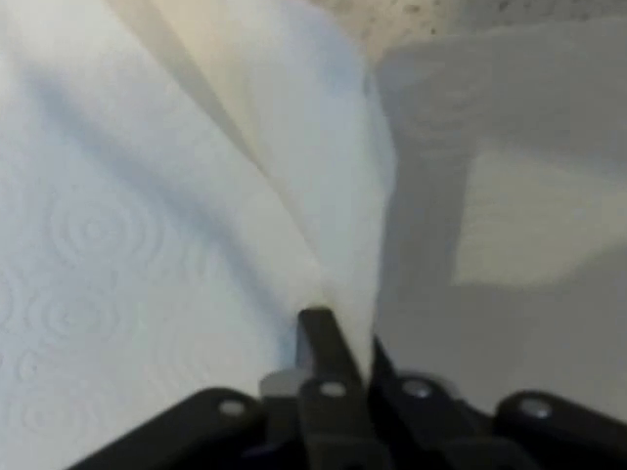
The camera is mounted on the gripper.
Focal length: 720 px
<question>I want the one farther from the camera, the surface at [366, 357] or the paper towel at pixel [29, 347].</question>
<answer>The paper towel at pixel [29, 347].</answer>
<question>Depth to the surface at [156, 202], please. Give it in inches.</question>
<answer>Approximately 8.1in.</answer>
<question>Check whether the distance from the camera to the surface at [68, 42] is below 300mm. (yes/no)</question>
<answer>yes</answer>
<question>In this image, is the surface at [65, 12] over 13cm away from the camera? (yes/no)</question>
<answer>yes</answer>
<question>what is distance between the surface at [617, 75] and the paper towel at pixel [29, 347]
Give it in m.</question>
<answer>Best guess: 0.194m.</answer>
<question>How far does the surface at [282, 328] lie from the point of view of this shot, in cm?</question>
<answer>Estimated at 19.4cm.</answer>
